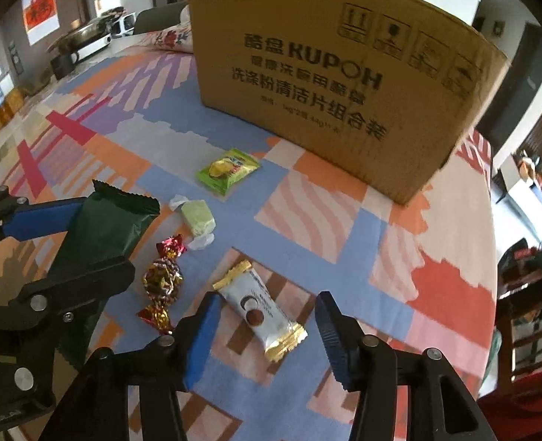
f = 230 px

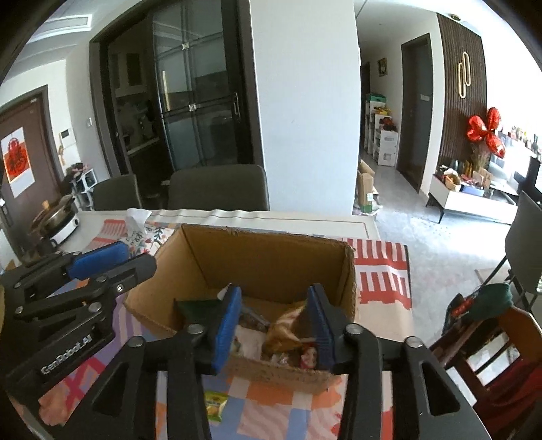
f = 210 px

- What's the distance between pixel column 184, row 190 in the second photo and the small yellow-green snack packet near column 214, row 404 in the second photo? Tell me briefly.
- Approximately 0.65 m.
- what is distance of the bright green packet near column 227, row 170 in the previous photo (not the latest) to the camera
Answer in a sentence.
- I'd say 0.16 m.
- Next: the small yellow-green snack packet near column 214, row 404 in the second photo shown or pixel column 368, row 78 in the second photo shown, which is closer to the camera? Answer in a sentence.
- It's the small yellow-green snack packet near column 214, row 404 in the second photo shown.
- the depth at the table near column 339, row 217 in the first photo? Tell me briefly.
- Looks like 0.16 m.
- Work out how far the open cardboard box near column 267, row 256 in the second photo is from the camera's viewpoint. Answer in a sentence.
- The depth is 0.27 m.
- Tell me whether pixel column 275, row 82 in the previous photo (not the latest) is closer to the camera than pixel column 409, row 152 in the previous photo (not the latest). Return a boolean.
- false
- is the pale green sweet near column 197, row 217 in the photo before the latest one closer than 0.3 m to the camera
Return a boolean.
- true
